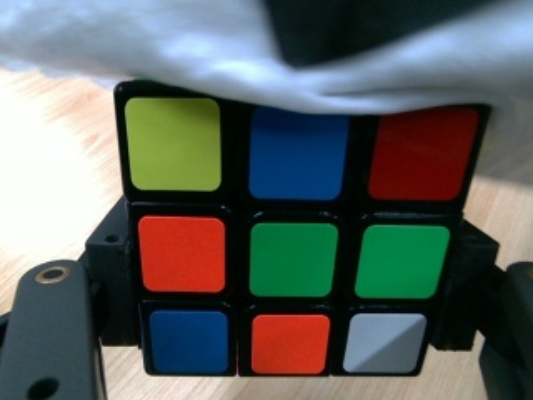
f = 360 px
Prompt: Tell me the distance from the camera to the cube at x=293, y=239. Round it.
Response: 7 cm

